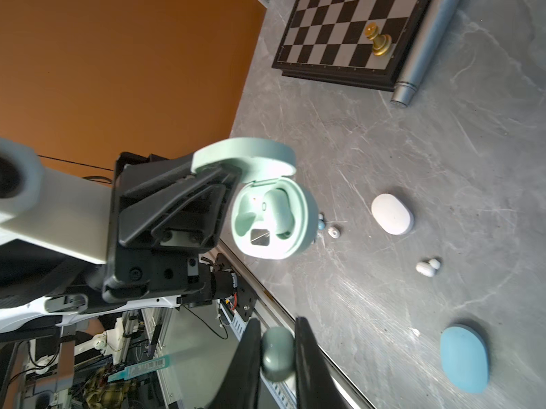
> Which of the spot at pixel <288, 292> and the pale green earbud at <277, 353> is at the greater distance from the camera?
the spot at pixel <288, 292>
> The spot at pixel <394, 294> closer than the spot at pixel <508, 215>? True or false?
false
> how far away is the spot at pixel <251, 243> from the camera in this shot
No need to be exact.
around 0.13 metres
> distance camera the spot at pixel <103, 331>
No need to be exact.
around 1.22 metres
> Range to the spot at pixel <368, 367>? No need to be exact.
around 0.34 metres
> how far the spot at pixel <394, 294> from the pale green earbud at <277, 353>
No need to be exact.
around 0.30 metres
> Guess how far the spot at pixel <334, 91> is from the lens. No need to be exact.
around 0.45 metres
